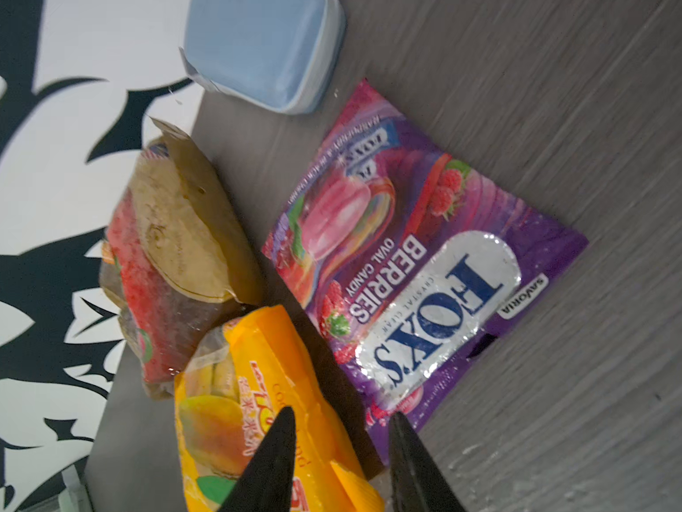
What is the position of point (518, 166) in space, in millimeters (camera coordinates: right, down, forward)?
(85, -40, 142)

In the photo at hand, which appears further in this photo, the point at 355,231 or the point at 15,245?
the point at 15,245

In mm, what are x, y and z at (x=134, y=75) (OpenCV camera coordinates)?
(-223, -184, 322)

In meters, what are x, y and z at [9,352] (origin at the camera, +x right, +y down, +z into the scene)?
(-0.481, 0.131, 0.430)

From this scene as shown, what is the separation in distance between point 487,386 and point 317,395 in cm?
9.3

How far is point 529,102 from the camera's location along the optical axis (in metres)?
0.139

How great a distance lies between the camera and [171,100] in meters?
0.355

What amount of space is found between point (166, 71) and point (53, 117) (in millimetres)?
120

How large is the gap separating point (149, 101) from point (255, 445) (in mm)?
361

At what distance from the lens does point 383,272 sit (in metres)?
0.148

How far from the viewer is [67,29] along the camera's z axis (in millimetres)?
273

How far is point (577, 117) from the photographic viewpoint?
12.7 centimetres

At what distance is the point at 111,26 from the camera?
0.288 metres

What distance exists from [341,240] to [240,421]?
13.0 centimetres

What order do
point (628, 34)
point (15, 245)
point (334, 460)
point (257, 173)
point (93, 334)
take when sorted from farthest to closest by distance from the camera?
point (93, 334), point (15, 245), point (257, 173), point (334, 460), point (628, 34)

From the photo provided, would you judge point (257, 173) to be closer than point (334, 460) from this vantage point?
No

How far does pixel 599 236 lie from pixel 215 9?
29.2 cm

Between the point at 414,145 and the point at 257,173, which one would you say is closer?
the point at 414,145

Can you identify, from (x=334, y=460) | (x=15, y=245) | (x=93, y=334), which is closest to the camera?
(x=334, y=460)

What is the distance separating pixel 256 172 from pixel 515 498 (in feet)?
0.903

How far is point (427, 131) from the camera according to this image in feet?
0.560

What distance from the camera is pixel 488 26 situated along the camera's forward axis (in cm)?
15.0

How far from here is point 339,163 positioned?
0.562 feet
